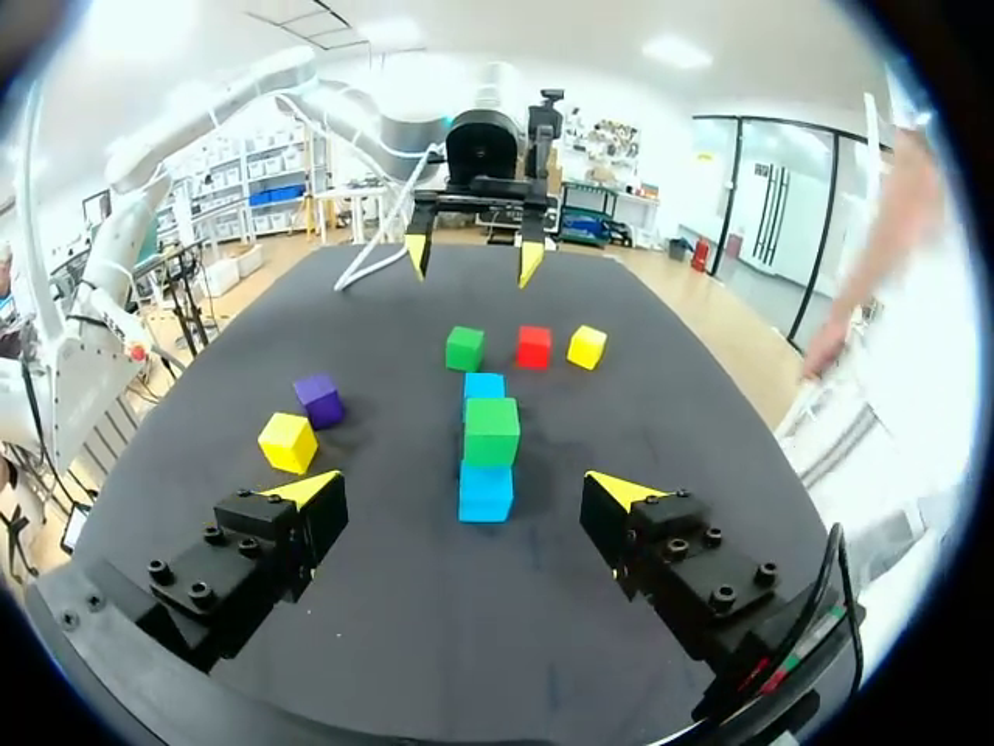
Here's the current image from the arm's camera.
Would it be a mistake to say the green cube near 491,435 is farther from the camera than the red cube near 533,338? Return JSON. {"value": "yes"}
In 'from the camera, the purple cube near 319,397 is on the ___ of the green cube near 491,435', which option is correct, right or left? Return JSON. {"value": "left"}
A card covers exactly one half of the image, left or right. Which half must it be if the yellow cube near 288,442 is hidden? Return JSON. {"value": "left"}
If a flash went off at the camera, which object would its light reach first, the red cube near 533,338 or the green cube near 491,435? Return JSON. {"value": "the green cube"}
Is the strip of image to the left of the yellow cube near 288,442 narrower than the strip to its right? Return JSON. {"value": "yes"}
If you listed the objects in the order a Hebrew reader scans a line, which comes first, the purple cube near 319,397 or the green cube near 491,435? Return JSON. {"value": "the green cube"}
